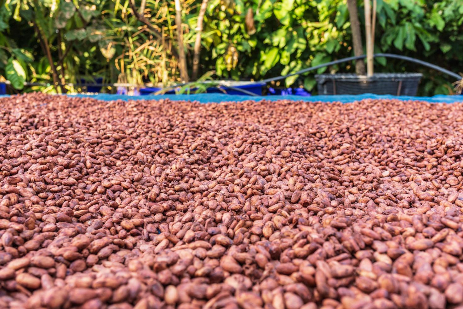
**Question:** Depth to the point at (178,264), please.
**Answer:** ~114 cm

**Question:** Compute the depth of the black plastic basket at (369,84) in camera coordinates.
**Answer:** ~230 cm

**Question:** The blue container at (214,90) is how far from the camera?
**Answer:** ~246 cm

